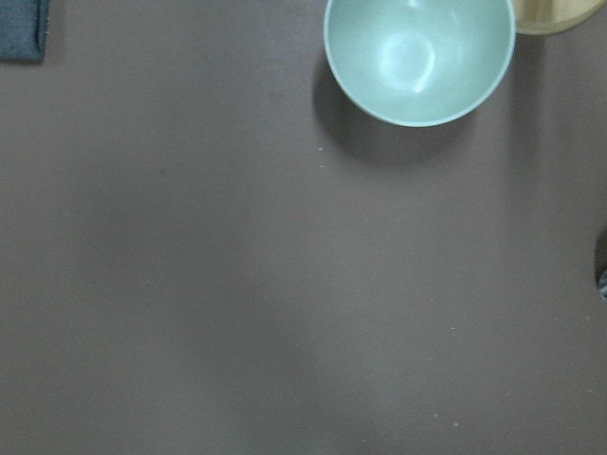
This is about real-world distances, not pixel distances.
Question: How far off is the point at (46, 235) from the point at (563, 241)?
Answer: approximately 43.6 cm

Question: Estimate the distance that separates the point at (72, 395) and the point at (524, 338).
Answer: approximately 38.9 cm

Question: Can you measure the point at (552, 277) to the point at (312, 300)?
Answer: approximately 20.4 cm

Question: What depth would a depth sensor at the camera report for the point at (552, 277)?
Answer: approximately 37.1 cm

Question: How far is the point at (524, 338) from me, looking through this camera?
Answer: approximately 37.2 cm

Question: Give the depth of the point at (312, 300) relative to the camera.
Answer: approximately 37.1 cm

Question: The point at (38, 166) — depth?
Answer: approximately 36.6 cm

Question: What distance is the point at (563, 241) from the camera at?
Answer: approximately 37.0 cm

